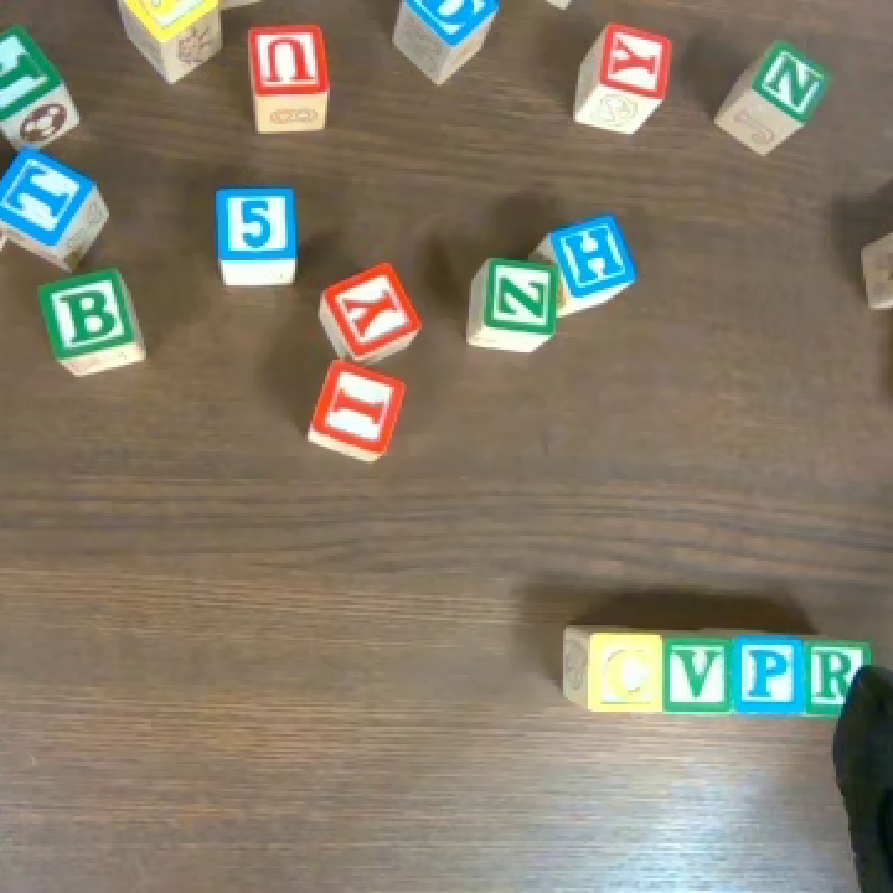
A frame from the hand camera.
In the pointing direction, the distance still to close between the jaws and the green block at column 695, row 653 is 0.18 m.
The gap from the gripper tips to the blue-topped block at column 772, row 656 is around 0.28 m.
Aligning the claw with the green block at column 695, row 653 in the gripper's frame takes 0.12 m right and 0.14 m down.
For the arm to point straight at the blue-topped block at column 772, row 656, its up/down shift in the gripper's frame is 0.15 m down.
